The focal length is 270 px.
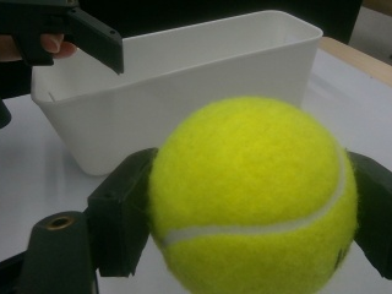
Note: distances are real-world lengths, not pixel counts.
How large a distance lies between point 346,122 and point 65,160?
0.32 metres

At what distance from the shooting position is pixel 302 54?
265mm

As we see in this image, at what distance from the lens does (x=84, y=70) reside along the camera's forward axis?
0.940 feet

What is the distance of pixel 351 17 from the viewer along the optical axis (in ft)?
4.09

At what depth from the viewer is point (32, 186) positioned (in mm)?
276

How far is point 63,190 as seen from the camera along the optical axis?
268mm

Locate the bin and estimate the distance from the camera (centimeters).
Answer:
(146,115), 24.1 centimeters

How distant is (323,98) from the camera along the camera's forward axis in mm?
342

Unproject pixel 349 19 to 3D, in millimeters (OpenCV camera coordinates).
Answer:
(766, -639, 1252)

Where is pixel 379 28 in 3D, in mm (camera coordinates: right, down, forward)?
(1570, -1016, 2129)

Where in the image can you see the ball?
[250, 196]

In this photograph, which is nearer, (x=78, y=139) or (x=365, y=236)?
(x=365, y=236)

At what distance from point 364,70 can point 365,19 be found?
2489 mm

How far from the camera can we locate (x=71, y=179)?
0.28 meters

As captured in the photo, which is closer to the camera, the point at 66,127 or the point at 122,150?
the point at 66,127

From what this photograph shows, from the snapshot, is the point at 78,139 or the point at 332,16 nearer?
the point at 78,139

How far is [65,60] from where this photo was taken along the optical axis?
27.5 cm

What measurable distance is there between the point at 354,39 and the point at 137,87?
7.795 ft

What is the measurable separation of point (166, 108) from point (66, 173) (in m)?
0.13
